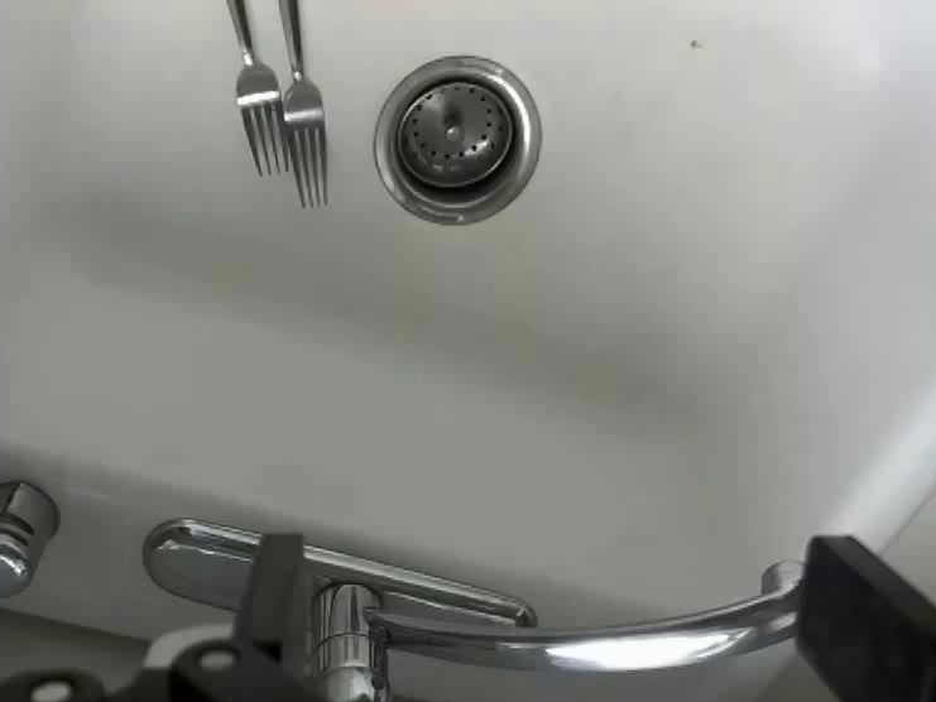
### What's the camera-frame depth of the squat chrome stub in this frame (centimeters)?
50.8 cm.

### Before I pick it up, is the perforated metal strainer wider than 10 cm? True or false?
False.

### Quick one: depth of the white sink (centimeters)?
65.5 cm.

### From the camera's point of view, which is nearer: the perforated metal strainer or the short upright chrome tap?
The short upright chrome tap.

